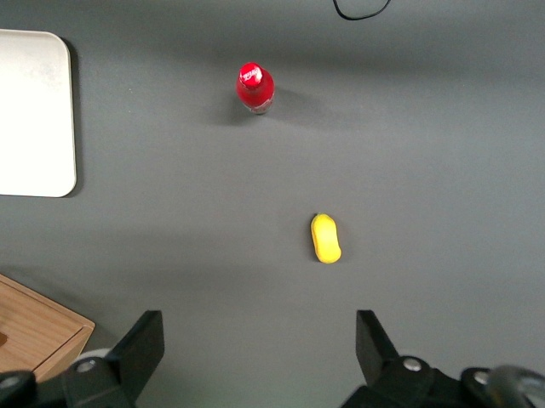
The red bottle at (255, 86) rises 184 millimeters from the table.
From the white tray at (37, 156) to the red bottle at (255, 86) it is 430 millimeters.
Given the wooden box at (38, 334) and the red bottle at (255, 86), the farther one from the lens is the wooden box.
